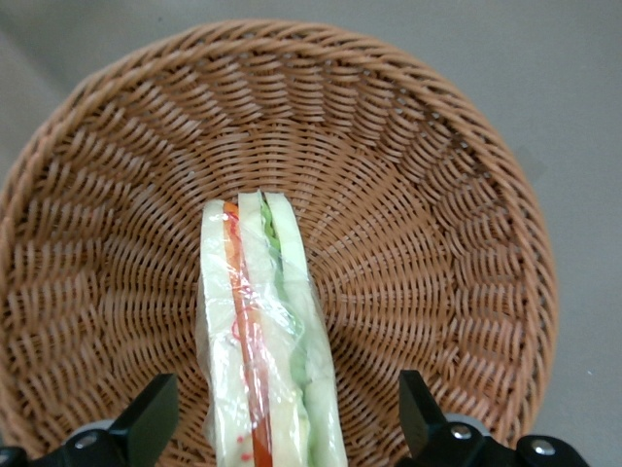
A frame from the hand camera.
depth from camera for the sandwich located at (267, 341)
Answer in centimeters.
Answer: 15.3 cm
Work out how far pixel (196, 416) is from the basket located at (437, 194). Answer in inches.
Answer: 7.9 in
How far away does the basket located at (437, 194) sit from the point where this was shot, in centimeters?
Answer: 22.7 cm
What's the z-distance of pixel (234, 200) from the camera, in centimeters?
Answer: 20.1 cm
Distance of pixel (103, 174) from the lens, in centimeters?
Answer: 21.2 cm
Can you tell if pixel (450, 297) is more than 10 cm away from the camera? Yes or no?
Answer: Yes
